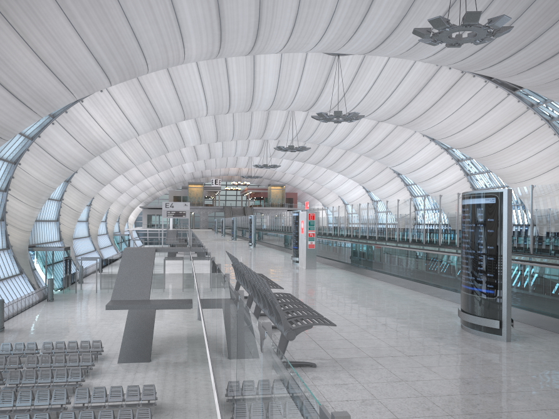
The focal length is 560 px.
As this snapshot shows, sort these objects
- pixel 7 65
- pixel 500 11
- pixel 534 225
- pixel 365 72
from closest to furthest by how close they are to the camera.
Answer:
pixel 534 225 → pixel 7 65 → pixel 500 11 → pixel 365 72

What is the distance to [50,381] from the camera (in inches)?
811

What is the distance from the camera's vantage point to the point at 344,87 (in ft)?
152

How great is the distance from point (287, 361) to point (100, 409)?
60.1ft

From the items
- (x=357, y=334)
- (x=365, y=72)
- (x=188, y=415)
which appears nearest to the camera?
(x=357, y=334)

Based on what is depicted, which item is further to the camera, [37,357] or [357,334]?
[37,357]

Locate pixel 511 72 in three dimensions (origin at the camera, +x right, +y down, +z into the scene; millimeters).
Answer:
(14580, -8597, 34927)

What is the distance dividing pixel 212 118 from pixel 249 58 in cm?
2017

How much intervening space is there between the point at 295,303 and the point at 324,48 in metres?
29.1

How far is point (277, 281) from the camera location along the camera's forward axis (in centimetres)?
1361

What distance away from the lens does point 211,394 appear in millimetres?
20652

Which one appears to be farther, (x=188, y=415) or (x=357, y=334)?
(x=188, y=415)

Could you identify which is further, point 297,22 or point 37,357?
point 297,22

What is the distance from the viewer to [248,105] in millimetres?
48470

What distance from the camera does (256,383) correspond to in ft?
7.01

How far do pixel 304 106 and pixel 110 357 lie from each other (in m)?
30.8

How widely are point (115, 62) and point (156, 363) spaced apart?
1484cm

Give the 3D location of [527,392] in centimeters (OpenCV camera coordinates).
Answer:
(213, 157, 470)

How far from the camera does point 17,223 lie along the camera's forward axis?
44.4 metres

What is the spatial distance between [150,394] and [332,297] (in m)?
10.6

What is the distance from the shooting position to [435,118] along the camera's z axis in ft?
163

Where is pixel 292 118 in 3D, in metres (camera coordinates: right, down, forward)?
(1.47, -10.29, 63.21)

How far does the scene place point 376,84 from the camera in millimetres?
45771
